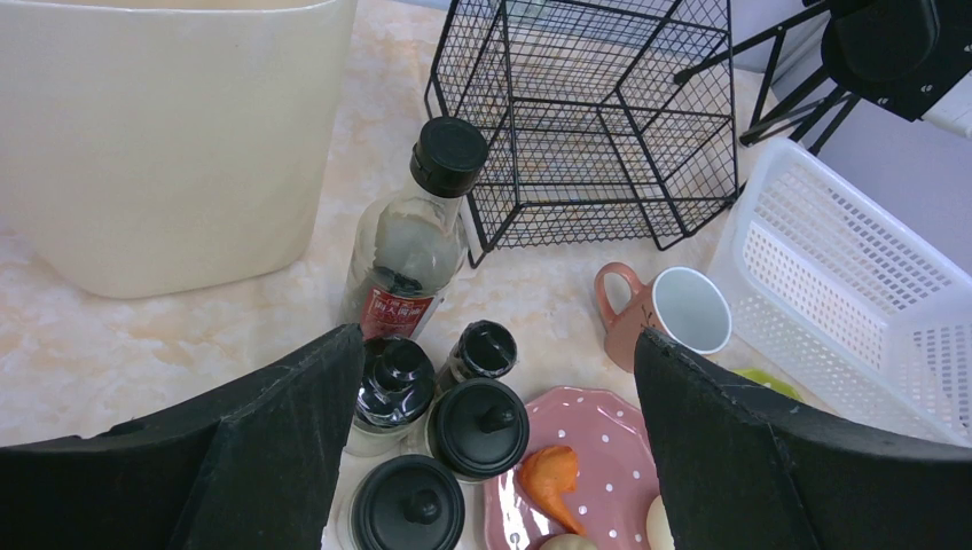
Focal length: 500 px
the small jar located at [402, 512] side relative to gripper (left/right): left
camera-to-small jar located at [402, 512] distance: 0.268 m
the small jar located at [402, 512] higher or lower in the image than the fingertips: lower
